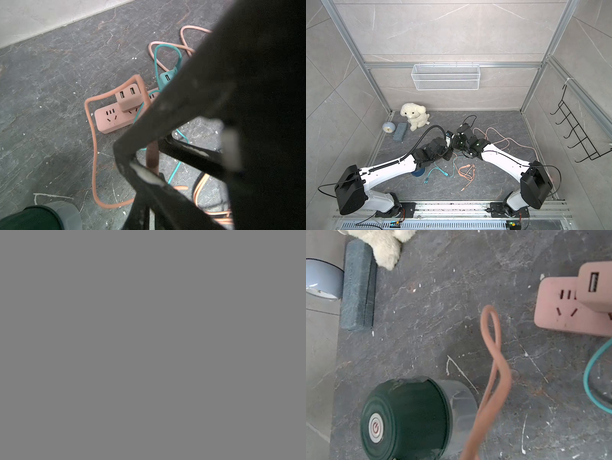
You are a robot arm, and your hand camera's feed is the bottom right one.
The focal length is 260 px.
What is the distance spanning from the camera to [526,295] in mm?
283

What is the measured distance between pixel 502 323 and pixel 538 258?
7.6cm

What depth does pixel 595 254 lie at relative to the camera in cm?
23.8

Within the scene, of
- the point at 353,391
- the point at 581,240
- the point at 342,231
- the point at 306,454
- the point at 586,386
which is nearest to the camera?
the point at 586,386

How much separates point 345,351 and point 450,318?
12.03 inches

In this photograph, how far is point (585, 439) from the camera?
229mm

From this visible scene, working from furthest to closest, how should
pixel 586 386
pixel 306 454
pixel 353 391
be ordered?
pixel 306 454 → pixel 353 391 → pixel 586 386

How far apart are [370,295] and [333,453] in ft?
1.035

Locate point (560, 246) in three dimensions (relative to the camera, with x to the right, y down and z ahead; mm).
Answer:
(105, -94, 261)

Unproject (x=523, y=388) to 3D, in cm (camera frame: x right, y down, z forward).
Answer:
(7.0, 4.4, 27.5)

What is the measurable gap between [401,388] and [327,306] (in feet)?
1.625

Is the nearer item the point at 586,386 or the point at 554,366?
the point at 586,386

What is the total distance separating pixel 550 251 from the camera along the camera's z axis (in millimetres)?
268

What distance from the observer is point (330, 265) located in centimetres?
51.2

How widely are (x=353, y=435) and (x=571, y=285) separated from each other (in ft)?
1.524

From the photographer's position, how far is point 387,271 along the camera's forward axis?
0.474m

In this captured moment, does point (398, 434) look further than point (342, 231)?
No

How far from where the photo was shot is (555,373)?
9.97 inches

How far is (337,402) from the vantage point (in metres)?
0.564

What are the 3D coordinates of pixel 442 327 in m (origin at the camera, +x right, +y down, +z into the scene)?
(-0.023, -0.022, 0.367)

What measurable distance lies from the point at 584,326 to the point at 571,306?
2.0 centimetres

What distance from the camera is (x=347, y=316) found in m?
0.486

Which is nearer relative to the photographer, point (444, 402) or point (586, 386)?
point (586, 386)
